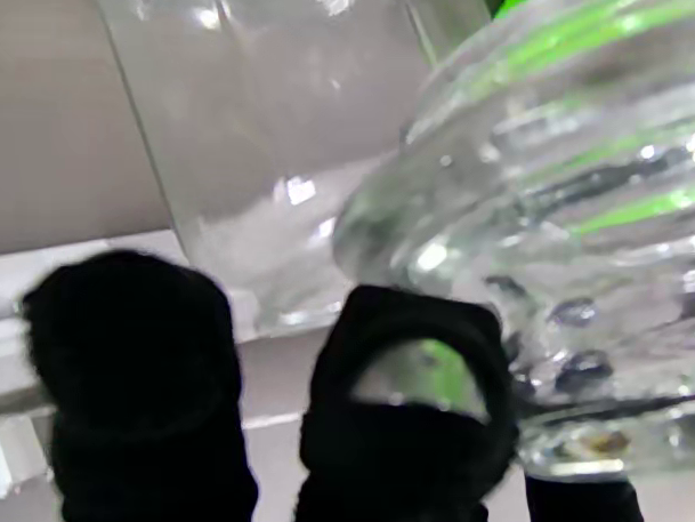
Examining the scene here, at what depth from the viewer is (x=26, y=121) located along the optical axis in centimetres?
30.9

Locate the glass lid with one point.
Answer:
[691,195]

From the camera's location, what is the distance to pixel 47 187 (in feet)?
1.237

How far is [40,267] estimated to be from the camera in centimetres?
45.5

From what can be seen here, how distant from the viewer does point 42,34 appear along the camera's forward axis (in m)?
0.256

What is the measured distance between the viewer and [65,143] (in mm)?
338

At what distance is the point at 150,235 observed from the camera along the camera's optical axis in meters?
0.501

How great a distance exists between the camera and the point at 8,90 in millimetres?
282

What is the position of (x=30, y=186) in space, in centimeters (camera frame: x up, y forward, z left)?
(4.0, 36.7, 17.1)

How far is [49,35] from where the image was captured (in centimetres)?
25.8

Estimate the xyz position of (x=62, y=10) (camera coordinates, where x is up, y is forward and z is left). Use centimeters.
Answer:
(9.3, 24.7, 10.4)
